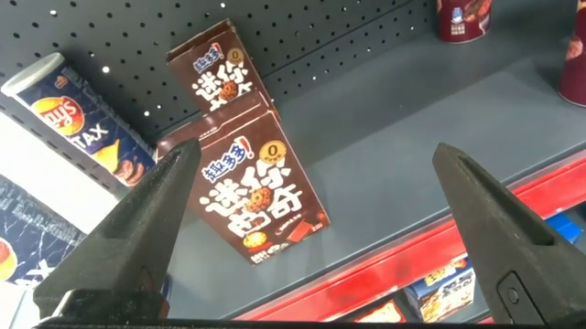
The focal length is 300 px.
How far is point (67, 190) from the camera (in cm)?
45.8
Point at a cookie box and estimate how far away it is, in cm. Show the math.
Pixel: (261, 196)
Opposite edges: (193, 209), (295, 156)
Apparent size = sqrt((295 - 193)^2 + (209 - 156)^2) = 115 px
Actual size ≈ 9.1 cm
Depth = focal length * actual size / apparent size = 300 * 9.1 / 115 = 23.7 cm
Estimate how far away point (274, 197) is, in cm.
25.9
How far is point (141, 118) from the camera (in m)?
0.44
